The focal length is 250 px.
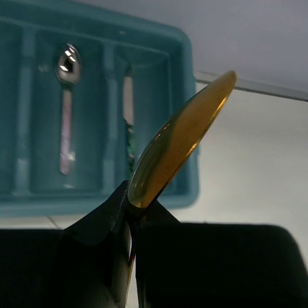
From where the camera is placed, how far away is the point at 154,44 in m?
0.432

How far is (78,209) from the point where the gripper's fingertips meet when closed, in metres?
0.199

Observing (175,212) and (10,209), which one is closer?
(10,209)

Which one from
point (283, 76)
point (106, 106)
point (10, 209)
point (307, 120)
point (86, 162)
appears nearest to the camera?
point (10, 209)

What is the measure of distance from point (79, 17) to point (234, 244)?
1.343 feet

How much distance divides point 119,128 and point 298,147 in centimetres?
46.8

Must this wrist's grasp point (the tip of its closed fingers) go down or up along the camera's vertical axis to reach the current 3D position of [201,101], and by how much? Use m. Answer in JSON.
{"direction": "up", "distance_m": 0.039}

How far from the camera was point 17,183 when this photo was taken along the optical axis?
0.326 metres

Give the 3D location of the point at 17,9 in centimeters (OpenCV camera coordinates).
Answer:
(-18.8, -19.9, 33.8)

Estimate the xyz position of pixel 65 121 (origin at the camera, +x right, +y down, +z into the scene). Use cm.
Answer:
(-14.4, -5.3, 40.5)

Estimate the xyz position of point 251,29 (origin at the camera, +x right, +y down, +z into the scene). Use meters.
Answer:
(0.164, -0.209, 0.426)

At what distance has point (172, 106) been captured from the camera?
43.9 cm

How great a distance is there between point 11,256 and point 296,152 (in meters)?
0.712

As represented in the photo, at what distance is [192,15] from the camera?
391mm

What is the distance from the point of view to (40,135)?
1.262 ft

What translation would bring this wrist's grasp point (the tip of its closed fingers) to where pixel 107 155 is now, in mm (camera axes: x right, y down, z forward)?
(-59, -17, 231)

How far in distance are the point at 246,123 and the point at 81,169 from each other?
388 mm

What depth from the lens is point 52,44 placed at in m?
0.396

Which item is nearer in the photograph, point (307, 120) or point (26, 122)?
point (26, 122)

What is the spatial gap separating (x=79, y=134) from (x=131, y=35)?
182 mm

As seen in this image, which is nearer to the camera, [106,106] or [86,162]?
[106,106]

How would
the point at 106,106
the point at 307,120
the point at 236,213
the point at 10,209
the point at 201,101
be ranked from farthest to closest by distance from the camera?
the point at 307,120, the point at 236,213, the point at 106,106, the point at 10,209, the point at 201,101

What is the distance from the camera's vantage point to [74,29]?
1.253 ft

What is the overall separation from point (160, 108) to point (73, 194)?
218mm

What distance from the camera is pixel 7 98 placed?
378 millimetres

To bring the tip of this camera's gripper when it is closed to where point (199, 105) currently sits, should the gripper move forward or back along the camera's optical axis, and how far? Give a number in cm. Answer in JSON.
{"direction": "back", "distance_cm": 5.5}

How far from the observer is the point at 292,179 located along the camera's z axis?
61.5 cm
